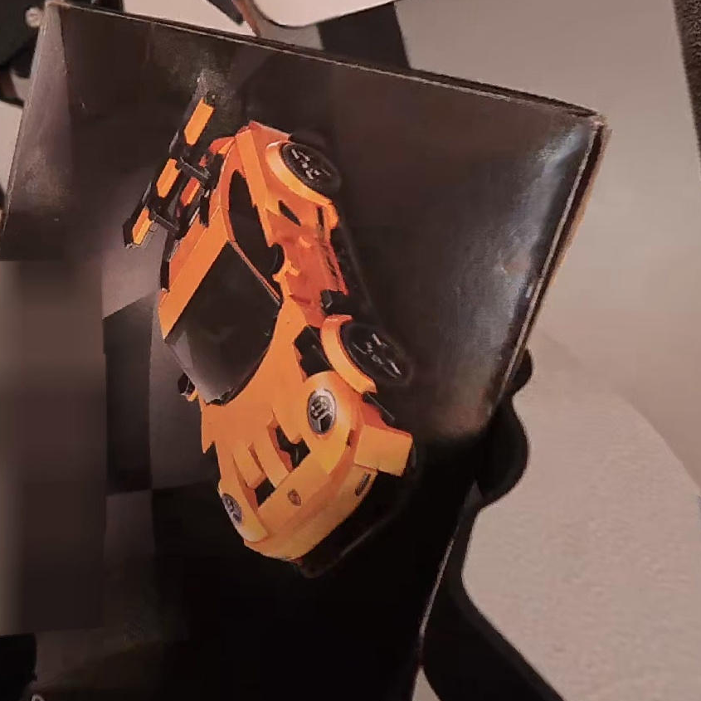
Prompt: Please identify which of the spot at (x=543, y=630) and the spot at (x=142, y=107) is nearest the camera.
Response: The spot at (x=543, y=630), it seems.

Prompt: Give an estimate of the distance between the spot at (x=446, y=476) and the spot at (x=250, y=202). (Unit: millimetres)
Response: That's roughly 55 millimetres.

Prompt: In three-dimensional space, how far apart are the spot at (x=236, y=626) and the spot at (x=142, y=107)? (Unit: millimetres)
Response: roughly 94 millimetres

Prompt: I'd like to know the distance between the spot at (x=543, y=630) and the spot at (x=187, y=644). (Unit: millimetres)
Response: Best guess: 73 millimetres.

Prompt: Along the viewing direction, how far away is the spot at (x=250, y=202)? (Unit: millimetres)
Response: Somewhere near 111 millimetres.

